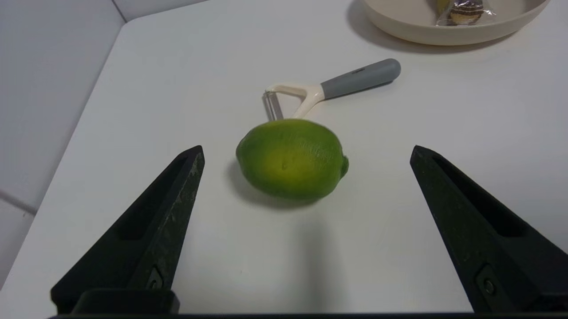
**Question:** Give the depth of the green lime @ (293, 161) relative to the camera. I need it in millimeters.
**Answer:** It's 193 mm away.

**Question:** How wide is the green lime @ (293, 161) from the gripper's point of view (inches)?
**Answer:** About 2.2 in, judging by the image.

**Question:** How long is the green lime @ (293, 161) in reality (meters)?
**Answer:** 0.084 m end to end.

